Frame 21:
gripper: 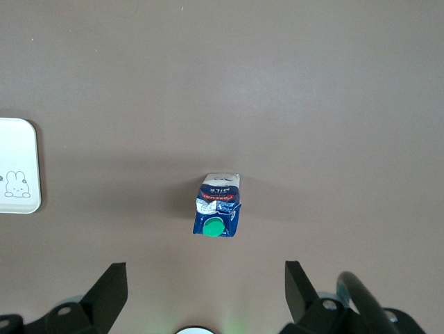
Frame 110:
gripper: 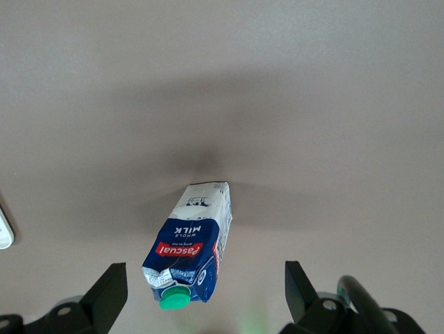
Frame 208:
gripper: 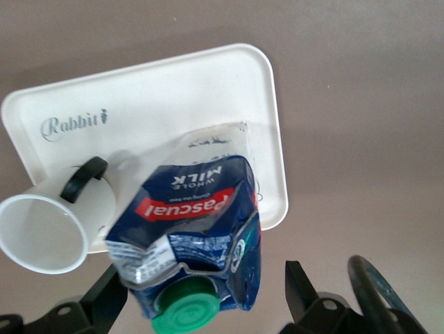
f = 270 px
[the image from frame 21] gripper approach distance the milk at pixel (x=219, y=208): 259 millimeters
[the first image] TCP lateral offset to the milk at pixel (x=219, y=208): 8 millimeters right
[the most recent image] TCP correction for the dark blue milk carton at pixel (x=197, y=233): 0 millimeters left; 39 millimeters up
